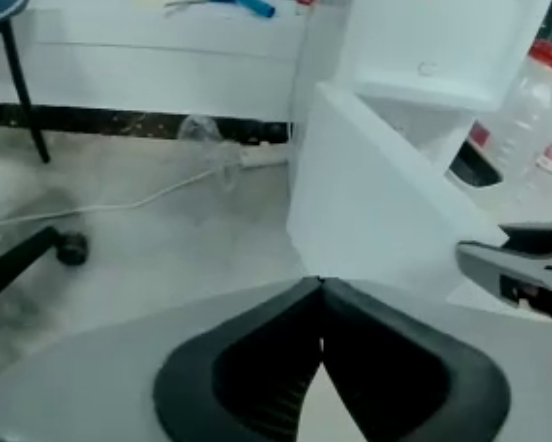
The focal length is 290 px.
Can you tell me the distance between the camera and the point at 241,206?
2.352 ft

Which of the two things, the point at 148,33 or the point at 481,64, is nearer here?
the point at 481,64

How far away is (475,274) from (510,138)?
63.3 cm

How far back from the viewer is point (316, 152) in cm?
42.3

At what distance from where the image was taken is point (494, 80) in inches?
13.54

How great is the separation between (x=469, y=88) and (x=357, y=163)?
250 mm

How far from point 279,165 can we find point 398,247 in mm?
540

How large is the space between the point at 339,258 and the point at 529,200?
0.81 metres

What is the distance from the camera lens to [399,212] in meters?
0.30

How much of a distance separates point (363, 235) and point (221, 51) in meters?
0.54

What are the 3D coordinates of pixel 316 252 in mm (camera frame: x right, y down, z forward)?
(73, 60, 545)

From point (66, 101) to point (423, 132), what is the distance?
36.86 inches

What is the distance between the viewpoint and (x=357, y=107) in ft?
1.11

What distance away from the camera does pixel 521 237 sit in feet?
0.73

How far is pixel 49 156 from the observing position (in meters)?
0.71

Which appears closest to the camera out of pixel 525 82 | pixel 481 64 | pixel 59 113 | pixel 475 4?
pixel 475 4

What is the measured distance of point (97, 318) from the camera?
1.724 feet

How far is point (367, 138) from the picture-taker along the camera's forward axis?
304mm

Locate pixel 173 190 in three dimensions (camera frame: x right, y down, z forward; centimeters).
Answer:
(-25.3, -6.7, 71.9)

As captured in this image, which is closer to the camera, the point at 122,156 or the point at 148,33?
the point at 148,33

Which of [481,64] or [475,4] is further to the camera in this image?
[481,64]

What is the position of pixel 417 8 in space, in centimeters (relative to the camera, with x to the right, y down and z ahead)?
(18.1, -26.5, 27.9)

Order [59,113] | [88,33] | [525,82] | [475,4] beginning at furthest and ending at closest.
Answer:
[59,113]
[88,33]
[525,82]
[475,4]
